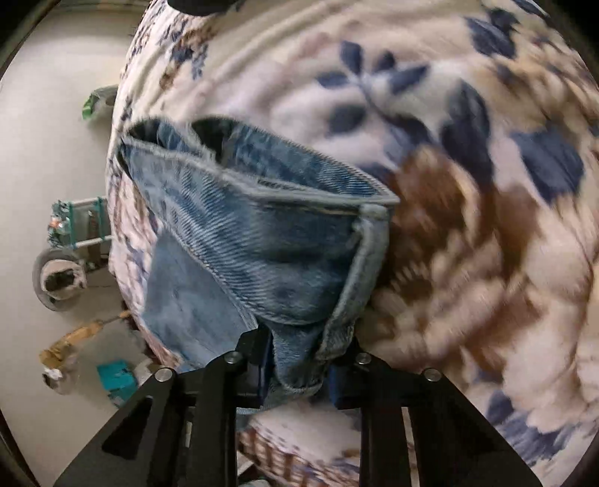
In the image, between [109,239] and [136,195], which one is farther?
[109,239]

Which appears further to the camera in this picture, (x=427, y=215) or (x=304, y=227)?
(x=427, y=215)

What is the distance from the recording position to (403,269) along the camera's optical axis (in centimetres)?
11.1

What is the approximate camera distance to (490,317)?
85 millimetres

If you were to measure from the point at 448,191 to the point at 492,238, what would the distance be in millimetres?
32

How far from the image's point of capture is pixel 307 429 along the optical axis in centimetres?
18.3

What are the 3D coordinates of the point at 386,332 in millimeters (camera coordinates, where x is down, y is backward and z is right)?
(46, -123, 53)

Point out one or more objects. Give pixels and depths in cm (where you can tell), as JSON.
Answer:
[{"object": "flowered blanket", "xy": [468, 232], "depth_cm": 8.8}, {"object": "small wheeled cart", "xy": [71, 247]}, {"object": "pale floor", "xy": [49, 124]}, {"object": "teal box", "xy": [116, 378], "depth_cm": 130.8}]

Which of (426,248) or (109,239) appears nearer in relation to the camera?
(426,248)

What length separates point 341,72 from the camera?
0.102 metres

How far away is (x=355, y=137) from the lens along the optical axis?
109 mm

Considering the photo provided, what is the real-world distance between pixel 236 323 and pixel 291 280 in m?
0.130

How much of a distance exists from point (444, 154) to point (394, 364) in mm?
122

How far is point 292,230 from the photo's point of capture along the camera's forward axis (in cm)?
7.0

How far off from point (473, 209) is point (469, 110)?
1.94 inches

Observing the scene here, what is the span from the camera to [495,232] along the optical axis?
79 mm

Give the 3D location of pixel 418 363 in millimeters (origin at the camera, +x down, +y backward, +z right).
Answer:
(65, -113, 72)

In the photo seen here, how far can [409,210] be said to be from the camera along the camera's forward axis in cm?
10.3
